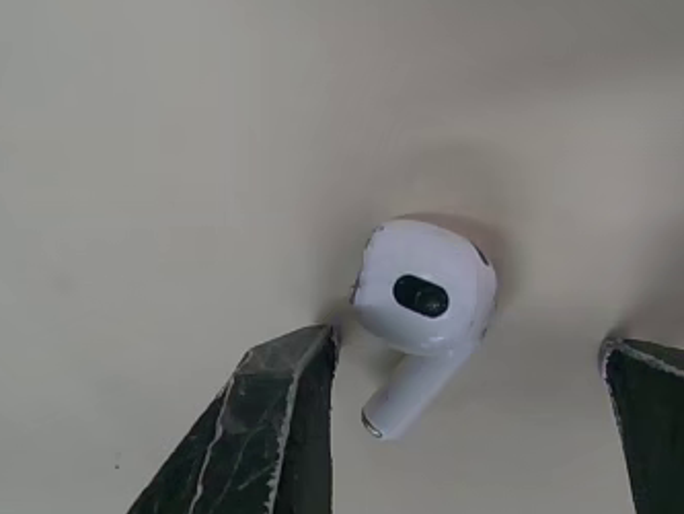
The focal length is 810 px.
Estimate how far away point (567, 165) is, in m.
0.096
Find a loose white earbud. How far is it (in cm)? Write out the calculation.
Position in the image: (424, 299)
Opposite edges: (358, 316), (474, 350)
Apparent size = √((474 − 358)² + (350 − 316)²) = 121 px
Physical size ≈ 1.5 cm
Depth = focal length × physical size / apparent size = 810 × 1.5 / 121 = 10.0 cm
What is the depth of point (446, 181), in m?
0.099
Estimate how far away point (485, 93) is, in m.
0.093
